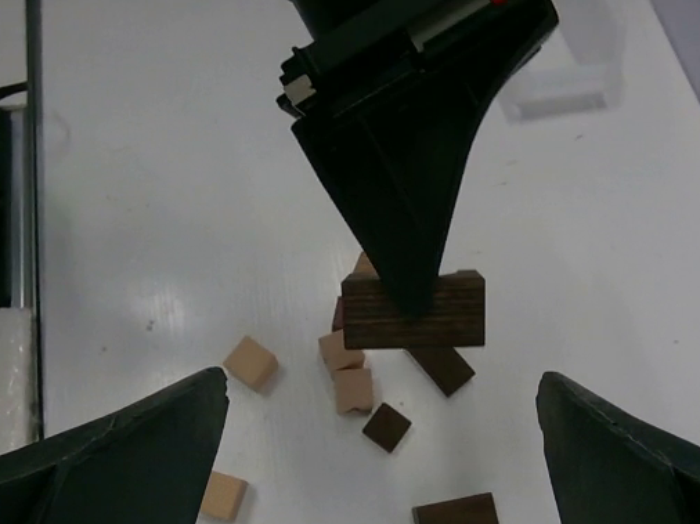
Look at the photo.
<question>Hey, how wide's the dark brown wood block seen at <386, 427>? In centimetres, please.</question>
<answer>Around 2.8cm.</answer>
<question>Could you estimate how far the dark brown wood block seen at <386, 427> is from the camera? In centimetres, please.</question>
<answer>Around 43.9cm.</answer>
